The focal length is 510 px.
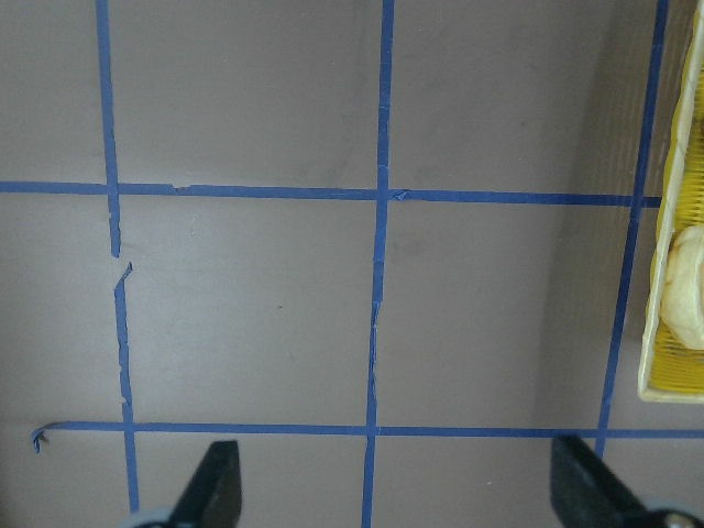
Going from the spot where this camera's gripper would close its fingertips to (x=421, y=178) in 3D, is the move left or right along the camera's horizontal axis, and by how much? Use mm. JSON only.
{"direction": "right", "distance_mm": 50}

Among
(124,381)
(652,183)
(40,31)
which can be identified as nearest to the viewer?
(40,31)

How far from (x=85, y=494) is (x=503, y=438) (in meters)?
0.43

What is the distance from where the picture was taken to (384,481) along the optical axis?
0.53 metres

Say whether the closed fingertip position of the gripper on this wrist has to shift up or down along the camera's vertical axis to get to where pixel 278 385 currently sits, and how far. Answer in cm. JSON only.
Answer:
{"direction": "down", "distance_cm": 6.0}

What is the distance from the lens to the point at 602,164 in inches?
18.26

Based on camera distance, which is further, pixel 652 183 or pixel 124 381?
pixel 124 381

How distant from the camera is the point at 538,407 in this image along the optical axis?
513mm

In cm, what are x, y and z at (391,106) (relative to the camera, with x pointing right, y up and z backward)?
(3.3, 14.1, -44.9)

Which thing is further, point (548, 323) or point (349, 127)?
point (548, 323)

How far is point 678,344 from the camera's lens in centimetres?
48.0

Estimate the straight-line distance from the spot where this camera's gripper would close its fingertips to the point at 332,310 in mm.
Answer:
329

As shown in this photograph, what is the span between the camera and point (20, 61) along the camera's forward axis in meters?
0.43

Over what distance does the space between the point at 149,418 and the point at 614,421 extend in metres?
0.47

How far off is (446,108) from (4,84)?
1.259 feet

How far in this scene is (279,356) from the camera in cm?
49.6

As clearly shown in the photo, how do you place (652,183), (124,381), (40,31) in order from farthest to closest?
1. (124,381)
2. (652,183)
3. (40,31)

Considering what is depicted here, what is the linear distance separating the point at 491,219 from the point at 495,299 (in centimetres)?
7.8

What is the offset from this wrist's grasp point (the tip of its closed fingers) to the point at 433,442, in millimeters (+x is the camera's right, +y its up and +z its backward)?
(69, -122, -359)

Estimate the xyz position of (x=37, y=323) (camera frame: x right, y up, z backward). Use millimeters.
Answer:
(-300, -55, -485)

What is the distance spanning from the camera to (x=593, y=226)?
0.47 meters

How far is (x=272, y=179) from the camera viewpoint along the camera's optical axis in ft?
1.51

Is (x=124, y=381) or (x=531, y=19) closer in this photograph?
(x=531, y=19)

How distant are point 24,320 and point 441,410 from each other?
41.2 centimetres

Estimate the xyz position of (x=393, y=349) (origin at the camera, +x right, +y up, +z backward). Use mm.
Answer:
(39, -81, -497)

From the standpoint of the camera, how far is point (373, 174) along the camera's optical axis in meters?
0.46

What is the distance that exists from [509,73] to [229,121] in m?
0.25
